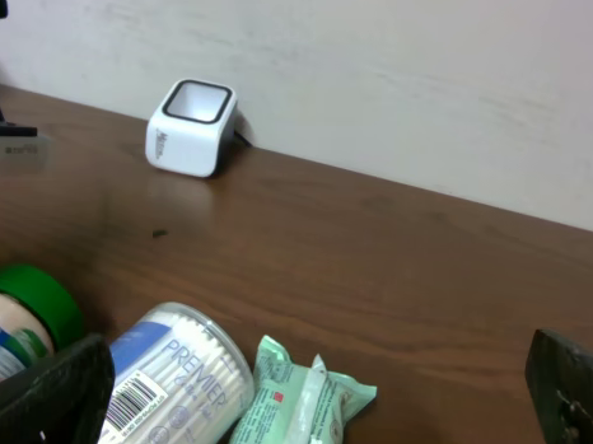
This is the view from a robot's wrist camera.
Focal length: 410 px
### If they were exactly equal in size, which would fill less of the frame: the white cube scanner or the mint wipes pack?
The white cube scanner

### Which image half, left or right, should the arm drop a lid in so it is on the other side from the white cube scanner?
Right

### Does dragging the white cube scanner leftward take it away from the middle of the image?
Yes

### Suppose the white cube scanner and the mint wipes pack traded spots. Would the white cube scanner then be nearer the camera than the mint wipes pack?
Yes

